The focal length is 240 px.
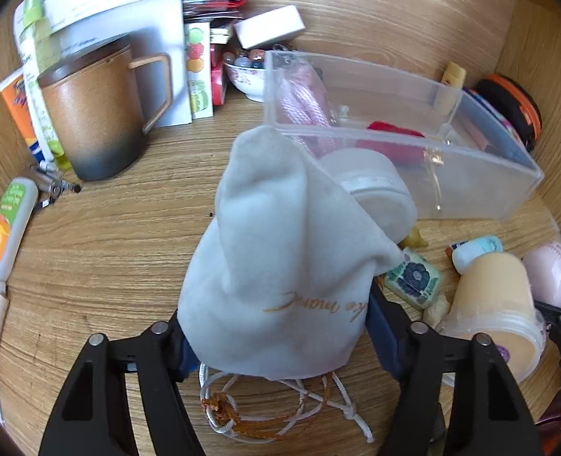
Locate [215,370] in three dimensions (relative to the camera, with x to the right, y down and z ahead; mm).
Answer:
(-33, 72, 102)

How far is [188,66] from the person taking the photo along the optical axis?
17.9 cm

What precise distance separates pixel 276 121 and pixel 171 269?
0.102m

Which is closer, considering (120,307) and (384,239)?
(384,239)

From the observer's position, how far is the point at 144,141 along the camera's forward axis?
186mm

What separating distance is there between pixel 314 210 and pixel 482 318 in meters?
0.104

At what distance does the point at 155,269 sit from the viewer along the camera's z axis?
13.1 centimetres

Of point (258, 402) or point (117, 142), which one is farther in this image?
point (117, 142)

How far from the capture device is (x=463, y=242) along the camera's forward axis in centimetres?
15.7

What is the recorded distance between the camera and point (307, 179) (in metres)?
0.064

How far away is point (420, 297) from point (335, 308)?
2.87 inches

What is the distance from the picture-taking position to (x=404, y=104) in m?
0.231

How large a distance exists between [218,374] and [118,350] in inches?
2.12

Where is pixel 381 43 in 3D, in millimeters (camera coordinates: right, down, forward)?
(153, -283, 259)

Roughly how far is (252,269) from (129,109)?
18.1cm

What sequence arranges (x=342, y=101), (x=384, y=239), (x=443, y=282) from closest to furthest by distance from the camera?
(x=384, y=239), (x=443, y=282), (x=342, y=101)

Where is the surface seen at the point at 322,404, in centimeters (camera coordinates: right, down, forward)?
(2.0, 8.9, 9.4)

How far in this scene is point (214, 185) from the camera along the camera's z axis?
174 mm

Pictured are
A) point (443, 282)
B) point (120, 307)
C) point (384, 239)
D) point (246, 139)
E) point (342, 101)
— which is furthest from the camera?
point (342, 101)

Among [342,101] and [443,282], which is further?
[342,101]

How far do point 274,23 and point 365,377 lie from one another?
12.33 inches

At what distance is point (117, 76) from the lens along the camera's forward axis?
0.389ft

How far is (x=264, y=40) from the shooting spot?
19.9cm
